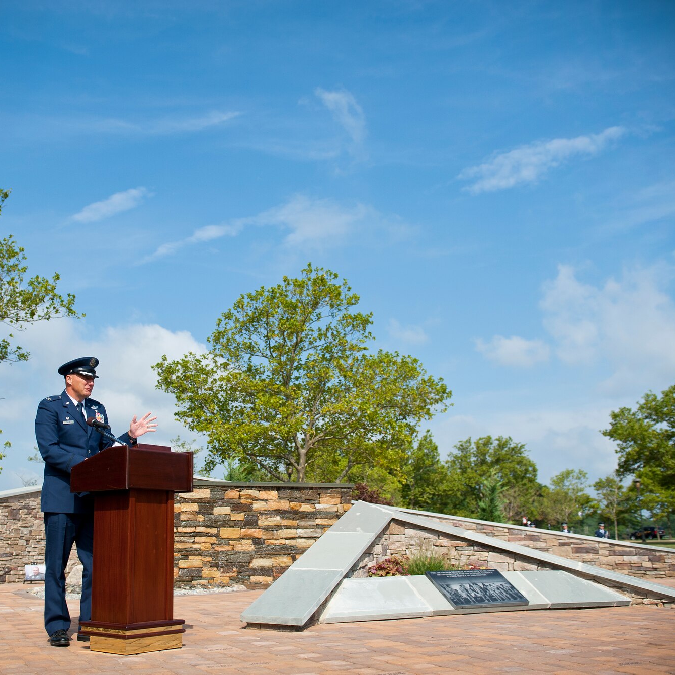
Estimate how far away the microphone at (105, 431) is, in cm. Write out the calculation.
Edge pixels: (89, 418), (126, 444)
Real span across the line of sight: about 31.2 cm
Apparent span = sqrt((126 - 89)^2 + (444 - 418)^2) = 45 px
Focal length: about 670 px
Distance = focal length * real span / apparent span = 670 * 31.2 / 45 = 464.5 cm
